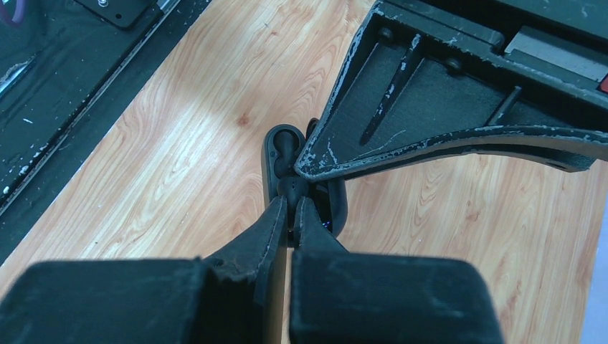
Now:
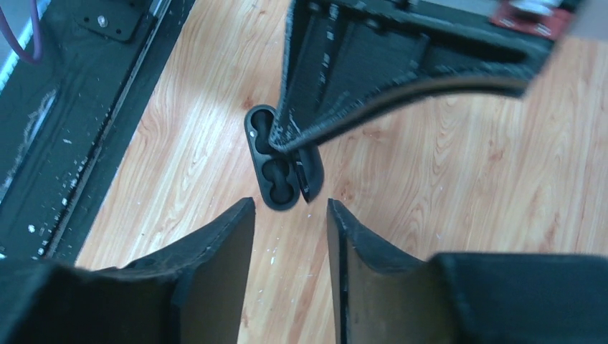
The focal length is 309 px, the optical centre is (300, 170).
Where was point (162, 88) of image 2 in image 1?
[154, 85]
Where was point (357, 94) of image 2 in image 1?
[418, 134]
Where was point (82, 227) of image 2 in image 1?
[20, 223]
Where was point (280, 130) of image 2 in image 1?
[312, 157]
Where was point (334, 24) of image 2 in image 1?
[410, 55]
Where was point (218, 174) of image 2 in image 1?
[197, 188]
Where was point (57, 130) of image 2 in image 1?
[17, 106]
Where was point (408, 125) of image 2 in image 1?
[397, 173]
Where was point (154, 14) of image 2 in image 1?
[161, 8]
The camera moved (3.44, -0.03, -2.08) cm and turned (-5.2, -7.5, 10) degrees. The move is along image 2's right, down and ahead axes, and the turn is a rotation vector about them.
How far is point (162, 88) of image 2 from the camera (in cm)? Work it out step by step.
In image 1: (154, 85)
Lens distortion: small
Corrected for the turn = (154, 85) rotated by (5.2, 7.5, -10) degrees = (183, 82)
Disparity in x = 183 - 162 = 21 px
Pixels from centre = 183 - 300 = -117 px
Depth = (focal length * move right - pixels from centre * move ahead) / disparity = (309 * 3.44 - (-117) * (-2.08)) / 21 = (1062.96 - 243.36) / 21 = 819.6 / 21 = 39.0 cm
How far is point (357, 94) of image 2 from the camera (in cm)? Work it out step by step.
In image 1: (418, 134)
Lens distortion: small
Corrected for the turn = (418, 134) rotated by (5.2, 7.5, -10) degrees = (458, 77)
Disparity in x = 458 - 357 = 101 px
Pixels from centre = 458 - 300 = 158 px
Depth = (focal length * move right - pixels from centre * move ahead) / disparity = (309 * 3.44 - 158 * (-2.08)) / 101 = (1062.96 - (-328.64)) / 101 = 1391.6 / 101 = 13.8 cm
